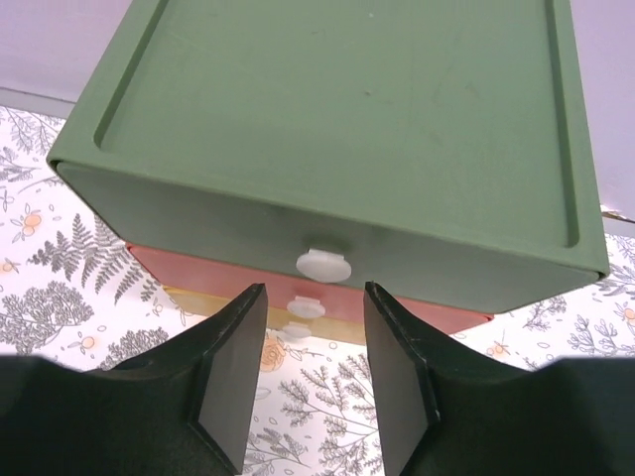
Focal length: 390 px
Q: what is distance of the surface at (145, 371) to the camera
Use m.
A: 0.067 meters
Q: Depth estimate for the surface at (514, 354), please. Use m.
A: 0.342 meters
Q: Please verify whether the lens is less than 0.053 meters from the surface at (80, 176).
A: No
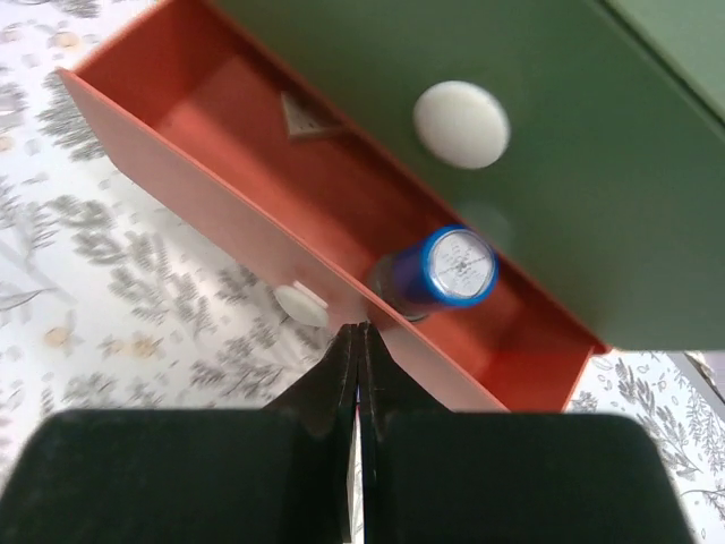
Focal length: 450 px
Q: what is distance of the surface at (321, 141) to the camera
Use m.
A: 0.211 meters
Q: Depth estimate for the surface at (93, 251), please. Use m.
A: 0.238 meters
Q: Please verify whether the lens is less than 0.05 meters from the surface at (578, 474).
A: Yes
